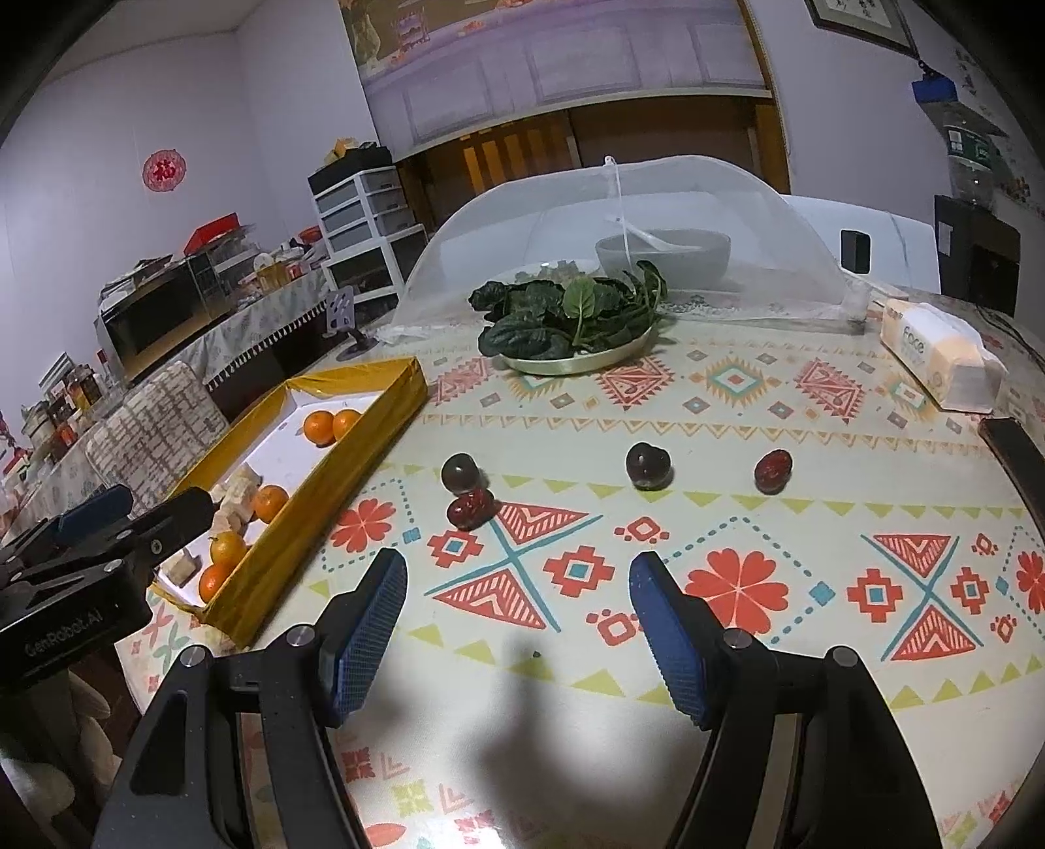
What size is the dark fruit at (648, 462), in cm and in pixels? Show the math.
Actual size ≈ 2.7 cm
Opposite edges: (648, 444), (648, 489)
Size in pixels = 489 − 444 = 45 px
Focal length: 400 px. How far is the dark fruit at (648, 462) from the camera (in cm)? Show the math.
Distance = focal length × actual size ÷ size in pixels = 400 × 2.7 ÷ 45 = 24.0 cm
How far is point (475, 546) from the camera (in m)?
0.238
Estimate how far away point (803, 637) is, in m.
0.137
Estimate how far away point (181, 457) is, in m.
0.795
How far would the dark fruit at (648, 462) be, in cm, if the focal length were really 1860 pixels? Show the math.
Distance = focal length × actual size ÷ size in pixels = 1860 × 2.7 ÷ 45 = 111.6 cm
